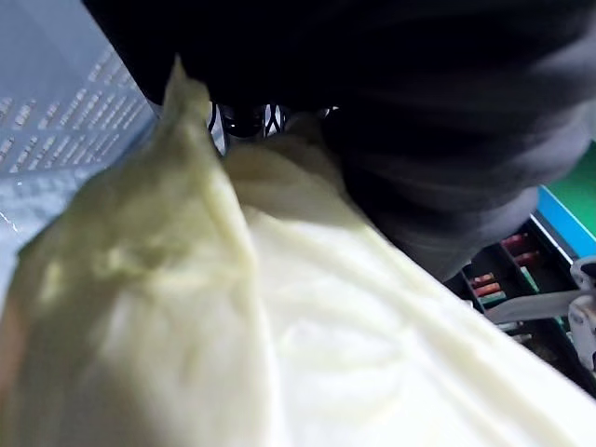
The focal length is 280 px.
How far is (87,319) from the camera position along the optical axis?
0.198ft

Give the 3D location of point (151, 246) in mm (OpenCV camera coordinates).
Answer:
(-37, 3, 69)

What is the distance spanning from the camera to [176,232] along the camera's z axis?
0.231ft

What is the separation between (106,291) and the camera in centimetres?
6.3

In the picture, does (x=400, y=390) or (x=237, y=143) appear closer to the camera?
(x=400, y=390)

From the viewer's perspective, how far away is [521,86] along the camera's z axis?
6.4cm

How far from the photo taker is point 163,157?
0.08 metres

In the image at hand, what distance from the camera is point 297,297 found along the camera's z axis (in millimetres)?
68

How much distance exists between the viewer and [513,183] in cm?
7.3

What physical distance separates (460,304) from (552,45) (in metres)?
0.07

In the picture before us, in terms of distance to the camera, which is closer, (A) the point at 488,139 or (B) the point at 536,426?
(A) the point at 488,139

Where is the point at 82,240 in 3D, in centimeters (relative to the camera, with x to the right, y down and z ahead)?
(-5.6, 0.2, 7.2)

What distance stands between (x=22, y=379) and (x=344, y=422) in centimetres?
7.2

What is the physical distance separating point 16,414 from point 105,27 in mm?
101

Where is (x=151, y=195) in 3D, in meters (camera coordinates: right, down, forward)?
(-0.041, -0.010, 0.076)

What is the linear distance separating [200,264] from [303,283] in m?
0.03

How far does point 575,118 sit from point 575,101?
2.3cm

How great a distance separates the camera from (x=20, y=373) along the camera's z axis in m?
0.06

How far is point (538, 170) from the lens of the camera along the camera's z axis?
0.07 m

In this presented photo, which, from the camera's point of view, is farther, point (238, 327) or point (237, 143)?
point (237, 143)
